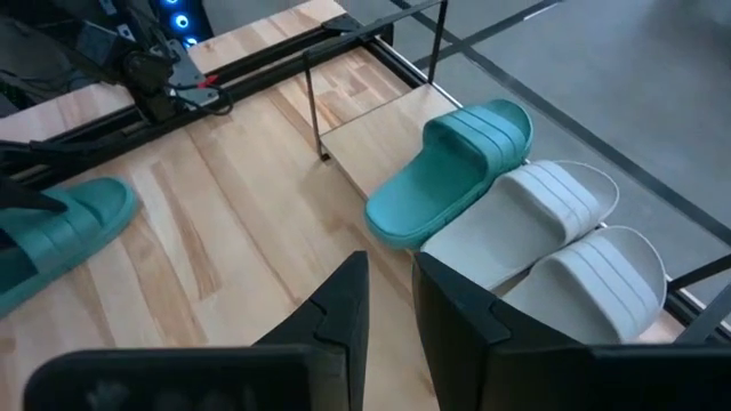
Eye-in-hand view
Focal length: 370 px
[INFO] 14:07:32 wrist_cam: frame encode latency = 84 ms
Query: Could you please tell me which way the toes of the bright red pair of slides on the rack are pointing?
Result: The matching pair on the rack is actually pale grey or off-white, not bright red.
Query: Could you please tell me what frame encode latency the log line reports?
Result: The log line reports a frame encode latency of 84 ms.
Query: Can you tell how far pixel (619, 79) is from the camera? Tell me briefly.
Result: Around 197.9 cm.
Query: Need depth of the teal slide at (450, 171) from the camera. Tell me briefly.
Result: Somewhere near 45.1 cm.
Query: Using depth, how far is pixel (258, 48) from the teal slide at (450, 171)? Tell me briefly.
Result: roughly 46.0 cm
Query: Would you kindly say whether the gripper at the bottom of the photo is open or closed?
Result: The gripper is partly open, with a gap between its two black fingers.
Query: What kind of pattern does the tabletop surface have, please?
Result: Wood grain in plank-like strips
